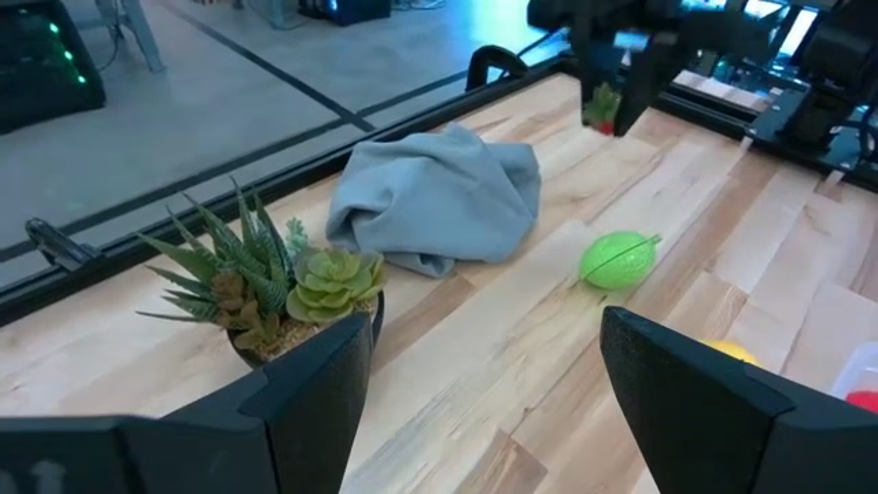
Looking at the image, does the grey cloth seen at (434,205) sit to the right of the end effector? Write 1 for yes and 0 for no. 0
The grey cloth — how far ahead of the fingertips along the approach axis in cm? 28.7 centimetres
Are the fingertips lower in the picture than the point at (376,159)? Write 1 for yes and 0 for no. 1
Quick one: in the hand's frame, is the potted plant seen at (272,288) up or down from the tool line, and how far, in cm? down 5.4 centimetres
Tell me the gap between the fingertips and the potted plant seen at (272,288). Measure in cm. 18.7 centimetres
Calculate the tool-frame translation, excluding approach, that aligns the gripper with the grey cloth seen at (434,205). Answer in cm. left 2.0 centimetres; down 4.0 centimetres
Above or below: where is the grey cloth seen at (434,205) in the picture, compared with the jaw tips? above
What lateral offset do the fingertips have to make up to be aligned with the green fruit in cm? right 13.8 centimetres
